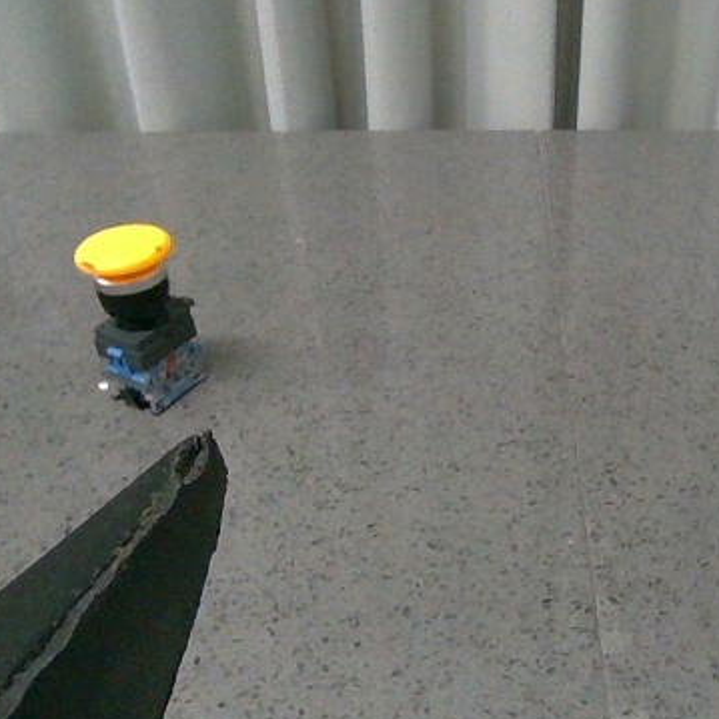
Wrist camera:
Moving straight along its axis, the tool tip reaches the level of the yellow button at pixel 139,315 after 20.1 centimetres.
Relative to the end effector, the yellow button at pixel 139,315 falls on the left.
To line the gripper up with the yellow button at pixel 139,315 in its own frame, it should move 14.1 centimetres left and 11.0 centimetres down.
